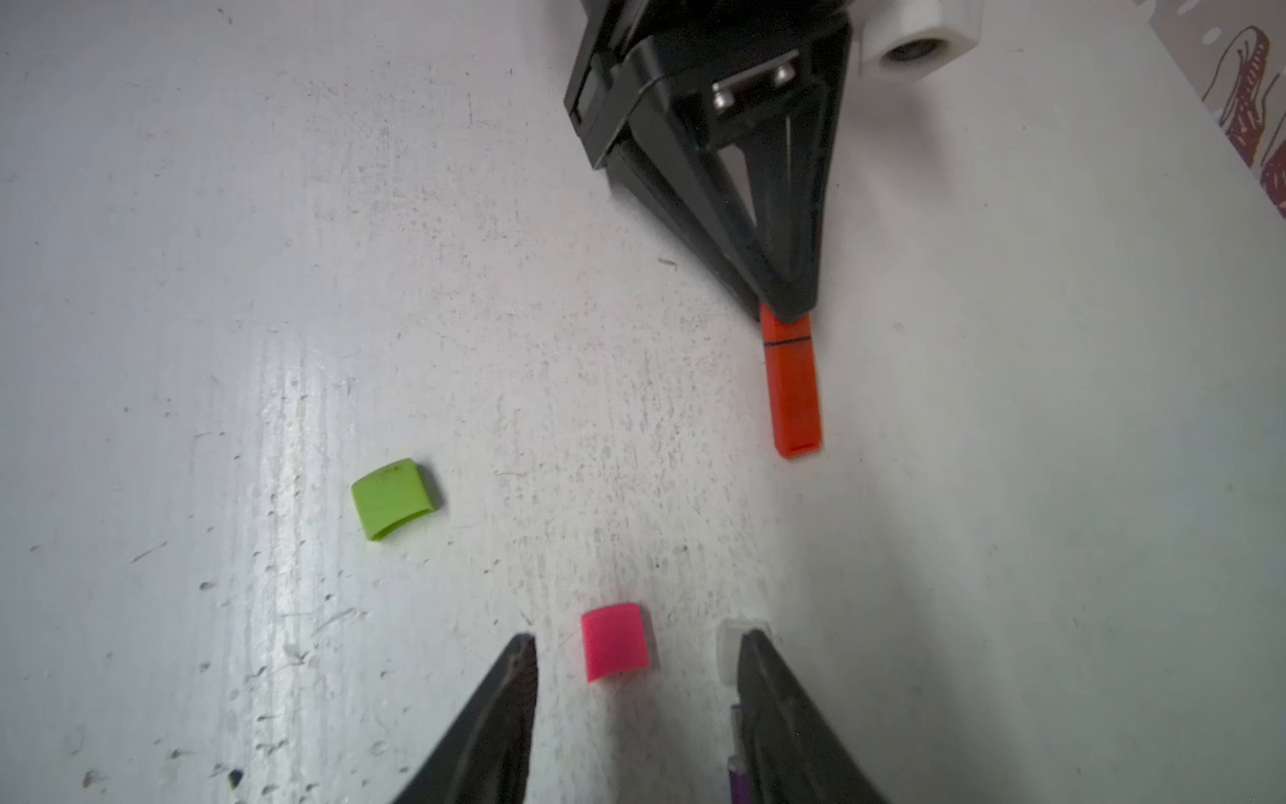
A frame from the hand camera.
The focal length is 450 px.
1. Measure the width of the loose pink cap at (616, 640) from the image.
Approximately 0.7 inches
2. Tell me the distance between the orange usb drive at (792, 389) and the green cap at (394, 497).
Approximately 5.4 inches
